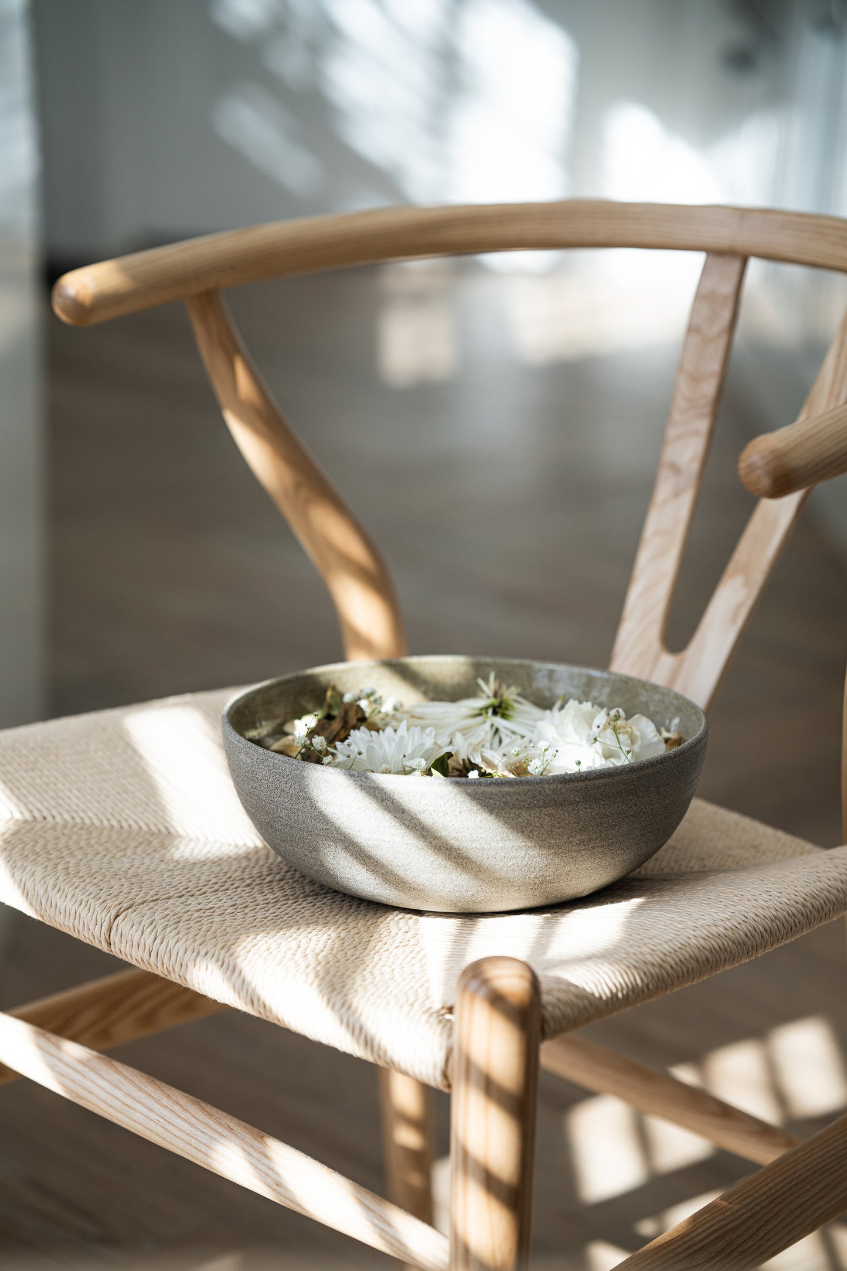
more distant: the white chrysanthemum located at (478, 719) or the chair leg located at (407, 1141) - The chair leg
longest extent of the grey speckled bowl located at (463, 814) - 0.2 m
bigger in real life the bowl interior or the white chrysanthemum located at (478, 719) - The bowl interior
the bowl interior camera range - 1.3 m
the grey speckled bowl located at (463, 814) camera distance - 1.0 m
